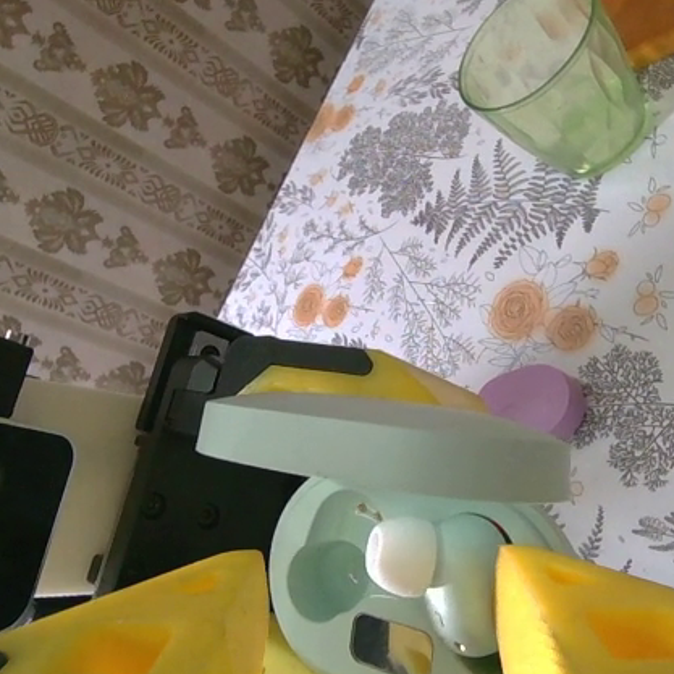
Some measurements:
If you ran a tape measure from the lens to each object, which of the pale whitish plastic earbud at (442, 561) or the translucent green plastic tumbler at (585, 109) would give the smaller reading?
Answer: The pale whitish plastic earbud.
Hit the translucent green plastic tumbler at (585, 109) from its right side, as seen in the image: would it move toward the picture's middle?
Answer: Yes.
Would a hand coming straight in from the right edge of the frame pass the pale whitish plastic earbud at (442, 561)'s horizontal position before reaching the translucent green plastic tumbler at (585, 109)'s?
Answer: No.
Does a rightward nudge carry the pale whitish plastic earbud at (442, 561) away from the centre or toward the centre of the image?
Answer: Away from the centre.
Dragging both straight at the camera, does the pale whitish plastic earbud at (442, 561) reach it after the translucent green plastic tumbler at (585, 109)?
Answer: No.
